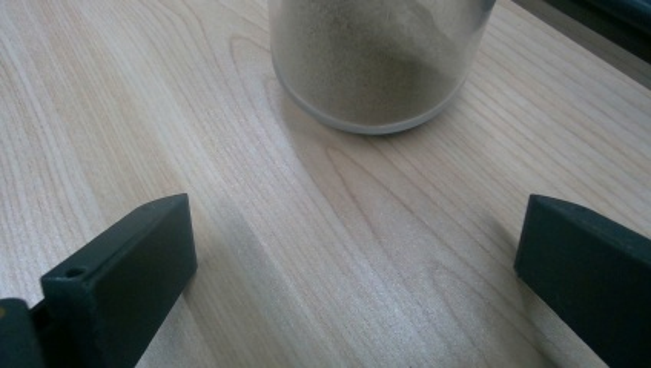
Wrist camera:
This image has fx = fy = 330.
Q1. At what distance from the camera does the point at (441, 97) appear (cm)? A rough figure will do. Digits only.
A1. 10

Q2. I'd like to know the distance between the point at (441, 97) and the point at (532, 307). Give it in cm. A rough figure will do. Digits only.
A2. 6

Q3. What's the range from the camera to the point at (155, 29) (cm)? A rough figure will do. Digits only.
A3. 13

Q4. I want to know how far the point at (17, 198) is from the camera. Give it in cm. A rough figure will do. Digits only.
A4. 10

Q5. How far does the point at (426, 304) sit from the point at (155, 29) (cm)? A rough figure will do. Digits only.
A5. 14

